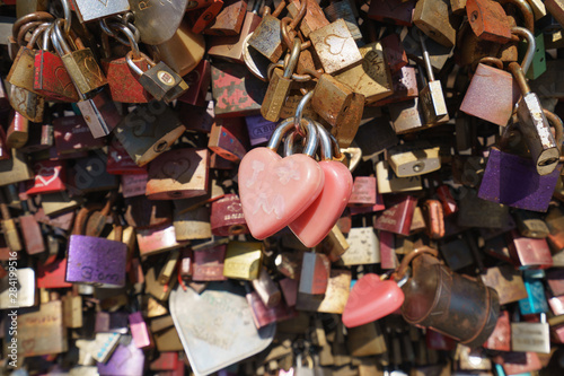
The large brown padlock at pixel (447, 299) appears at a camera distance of 12.5 in.
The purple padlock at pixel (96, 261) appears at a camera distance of 12.5 in.
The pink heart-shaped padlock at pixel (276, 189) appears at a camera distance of 8.5 in.
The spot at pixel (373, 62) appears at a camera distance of 10.7 in.
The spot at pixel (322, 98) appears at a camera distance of 9.3 in.
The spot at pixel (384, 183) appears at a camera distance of 13.1 in.
